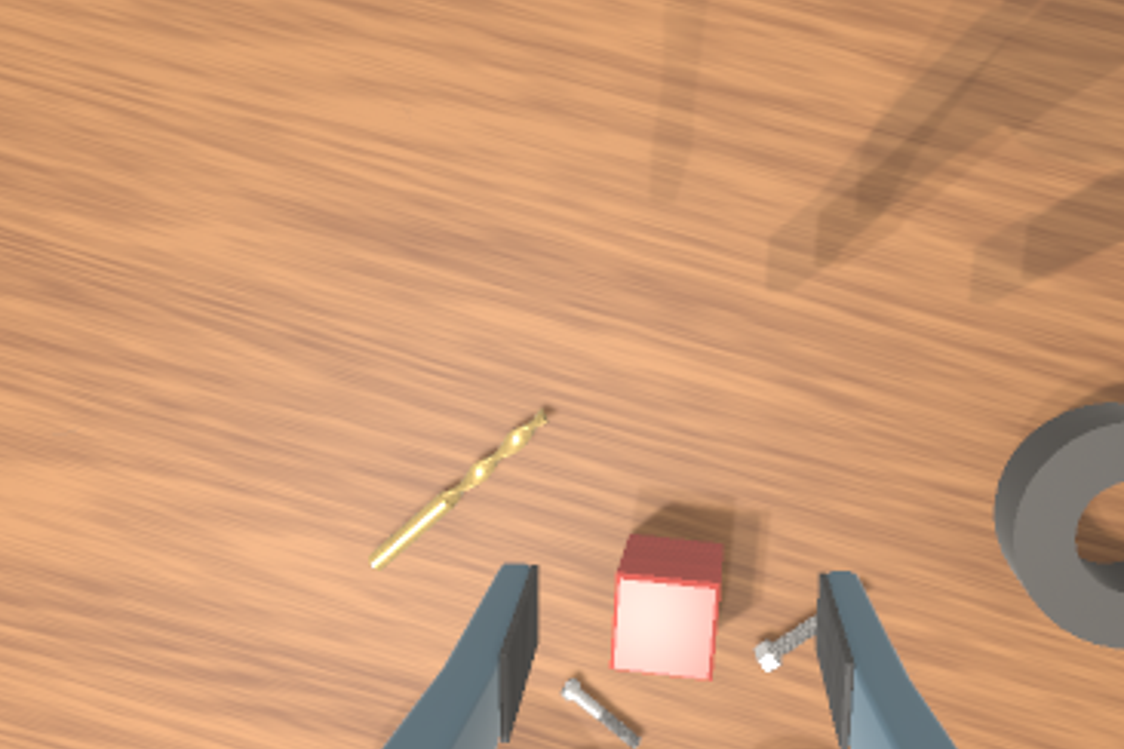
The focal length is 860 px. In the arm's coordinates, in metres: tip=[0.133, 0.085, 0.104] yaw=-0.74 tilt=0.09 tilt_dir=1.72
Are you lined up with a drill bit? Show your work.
Drill bit: at (452, 495)
Spot straight below the gripper: (708, 422)
Gap right in the picture ≈ -0.075 m
Gap up in the picture ≈ -0.024 m
Picture right, in the arm's axes = (cos(yaw), sin(yaw)) = (cos(-0.74), sin(-0.74)) = (0.738, -0.674)
Picture up, in the arm's axes = (-sin(yaw), cos(yaw)) = (0.674, 0.738)
Move = gap right × picture right + gap up × picture up = -0.075 × (0.738, -0.674) + (-0.024) × (0.674, 0.738) = (-0.072, 0.033) m
Target = tip + move = (0.133, 0.085) + (-0.072, 0.033) = (0.061, 0.118) m
Distance to move = √((-0.072)² + 0.033²) = 0.079 m
Lined up (within 0.02 m)? 0.079 ≥ 0.02, so no
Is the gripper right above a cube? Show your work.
Cube: at (667, 606)
Spot straight below the gripper: (708, 422)
Gap right in the picture ≈ -0.008 m
Gap up in the picture ≈ -0.043 m
Picture right, in the arm's axes = (cos(yaw), sin(yaw)) = (cos(-0.74), sin(-0.74)) = (0.738, -0.674)
Picture up, in the arm's axes = (-sin(yaw), cos(yaw)) = (0.674, 0.738)
Move = gap right × picture right + gap up × picture up = -0.008 × (0.738, -0.674) + (-0.043) × (0.674, 0.738) = (-0.035, -0.026) m
Target = tip + move = (0.133, 0.085) + (-0.035, -0.026) = (0.098, 0.059) m
Distance to move = √((-0.035)² + (-0.026)²) = 0.044 m
Lined up (within 0.02 m)? 0.044 ≥ 0.02, so no
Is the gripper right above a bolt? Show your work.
Bolt: at (787, 643)
Spot straight below the gripper: (708, 422)
Gap right in the picture ≈ 0.026 m
Gap up in the picture ≈ -0.064 m
Picture right, in the arm's axes = (cos(yaw), sin(yaw)) = (cos(-0.74), sin(-0.74)) = (0.738, -0.674)
Picture up, in the arm's axes = (-sin(yaw), cos(yaw)) = (0.674, 0.738)
Move = gap right × picture right + gap up × picture up = 0.026 × (0.738, -0.674) + (-0.064) × (0.674, 0.738) = (-0.024, -0.065) m
Target = tip + move = (0.133, 0.085) + (-0.024, -0.065) = (0.109, 0.020) m
Distance to move = √((-0.024)² + (-0.065)²) = 0.069 m
Lined up (within 0.02 m)? 0.069 ≥ 0.02, so no
